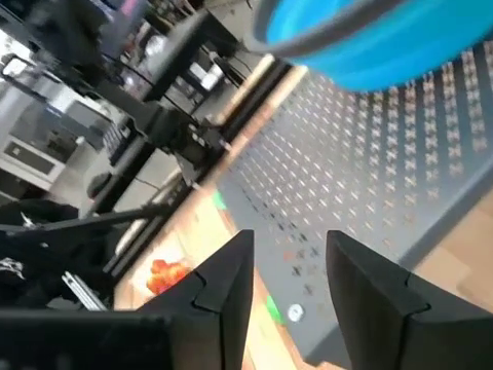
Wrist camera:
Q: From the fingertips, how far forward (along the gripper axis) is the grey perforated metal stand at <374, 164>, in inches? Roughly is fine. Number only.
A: 4
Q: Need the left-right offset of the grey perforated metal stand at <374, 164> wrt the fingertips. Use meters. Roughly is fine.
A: right 0.06
